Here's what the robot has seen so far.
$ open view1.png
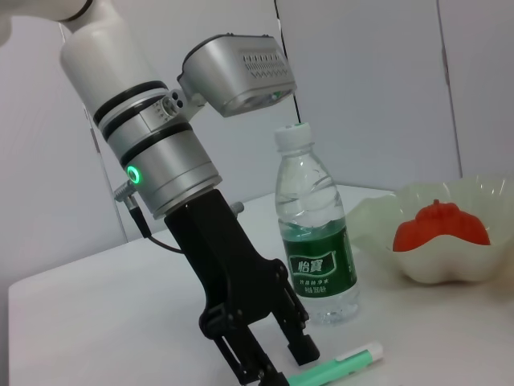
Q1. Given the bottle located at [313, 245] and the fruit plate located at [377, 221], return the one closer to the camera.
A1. bottle

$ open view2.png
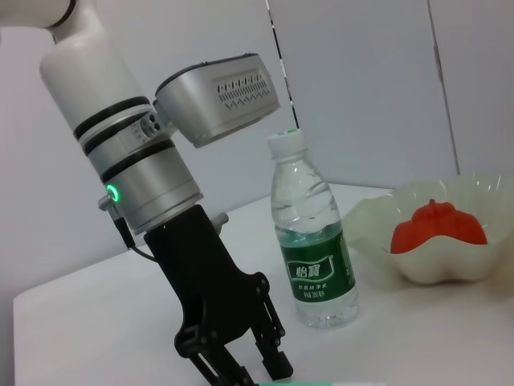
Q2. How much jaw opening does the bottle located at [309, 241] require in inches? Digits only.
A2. 2.3

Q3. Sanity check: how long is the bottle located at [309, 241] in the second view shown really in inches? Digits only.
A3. 7.0

